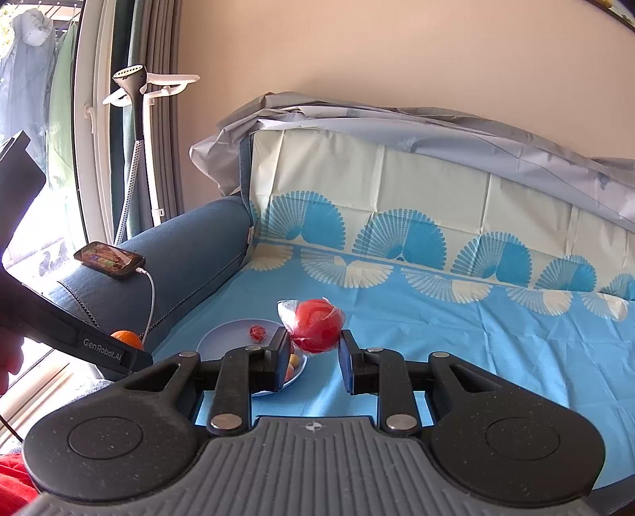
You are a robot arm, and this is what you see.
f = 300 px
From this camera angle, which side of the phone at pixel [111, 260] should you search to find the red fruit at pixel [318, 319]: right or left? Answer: Right
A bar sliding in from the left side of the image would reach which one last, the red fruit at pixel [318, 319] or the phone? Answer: The red fruit
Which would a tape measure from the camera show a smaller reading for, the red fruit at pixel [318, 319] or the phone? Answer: The red fruit
